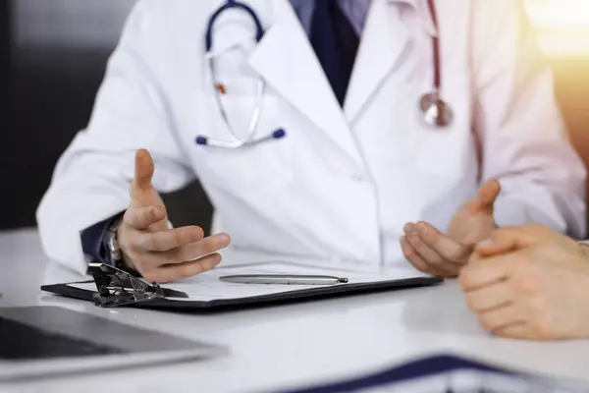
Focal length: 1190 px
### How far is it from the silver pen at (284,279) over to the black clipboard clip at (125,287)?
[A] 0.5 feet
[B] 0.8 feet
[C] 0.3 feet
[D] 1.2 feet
[A] 0.5 feet

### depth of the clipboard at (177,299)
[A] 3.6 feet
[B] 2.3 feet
[A] 3.6 feet

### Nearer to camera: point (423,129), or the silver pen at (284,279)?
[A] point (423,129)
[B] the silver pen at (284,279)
[B] the silver pen at (284,279)

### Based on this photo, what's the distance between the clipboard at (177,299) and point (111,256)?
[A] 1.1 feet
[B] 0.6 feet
[A] 1.1 feet

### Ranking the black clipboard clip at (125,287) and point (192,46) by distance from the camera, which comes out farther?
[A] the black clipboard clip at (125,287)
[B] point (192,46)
[B] point (192,46)

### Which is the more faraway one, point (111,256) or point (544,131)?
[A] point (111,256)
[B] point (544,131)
[B] point (544,131)

